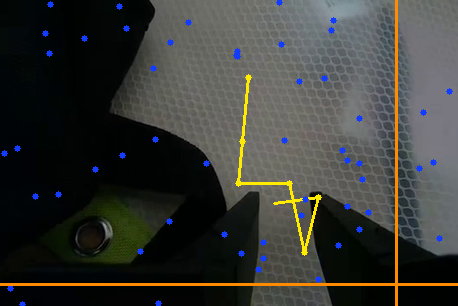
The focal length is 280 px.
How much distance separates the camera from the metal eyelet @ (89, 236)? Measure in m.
The distance from the camera to the metal eyelet @ (89, 236) comes out to 0.110 m.
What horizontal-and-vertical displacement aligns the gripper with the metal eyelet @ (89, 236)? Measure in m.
For the TCP to aim directly at the metal eyelet @ (89, 236), the required in-plane correction is 0.077 m left and 0.013 m down.
